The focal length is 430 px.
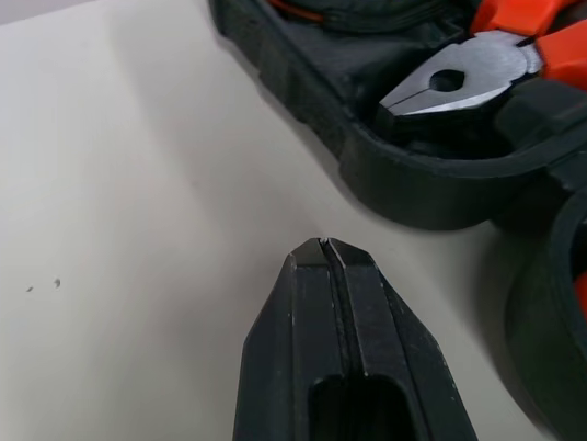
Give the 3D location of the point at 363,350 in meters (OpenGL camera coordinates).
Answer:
(0.010, -0.019, -0.061)

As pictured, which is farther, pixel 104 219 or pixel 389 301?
pixel 104 219

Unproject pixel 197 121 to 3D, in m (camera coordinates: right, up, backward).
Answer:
(-0.029, 0.030, -0.130)

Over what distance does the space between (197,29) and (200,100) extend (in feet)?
0.116

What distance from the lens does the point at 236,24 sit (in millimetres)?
133

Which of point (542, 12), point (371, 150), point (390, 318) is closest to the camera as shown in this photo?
point (390, 318)

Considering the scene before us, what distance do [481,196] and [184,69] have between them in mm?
100

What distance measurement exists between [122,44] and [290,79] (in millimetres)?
71

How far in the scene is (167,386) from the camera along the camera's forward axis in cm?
8.9

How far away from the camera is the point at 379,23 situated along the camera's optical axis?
0.127 m

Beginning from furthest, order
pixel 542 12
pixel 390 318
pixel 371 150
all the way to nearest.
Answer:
pixel 542 12 → pixel 371 150 → pixel 390 318

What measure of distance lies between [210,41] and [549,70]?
104 millimetres

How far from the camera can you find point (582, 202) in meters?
0.087

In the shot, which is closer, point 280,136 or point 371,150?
point 371,150

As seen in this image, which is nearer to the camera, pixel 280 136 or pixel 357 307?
pixel 357 307

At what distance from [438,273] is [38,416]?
0.095 m

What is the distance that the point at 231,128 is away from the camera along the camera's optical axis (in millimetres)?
129

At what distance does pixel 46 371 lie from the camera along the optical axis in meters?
0.091

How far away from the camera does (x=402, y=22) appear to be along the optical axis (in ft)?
0.424

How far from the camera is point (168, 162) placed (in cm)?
12.2

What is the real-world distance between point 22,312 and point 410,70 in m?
0.116

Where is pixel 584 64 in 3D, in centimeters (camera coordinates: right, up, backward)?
(7.5, 4.0, -11.2)

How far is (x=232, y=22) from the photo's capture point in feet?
0.440
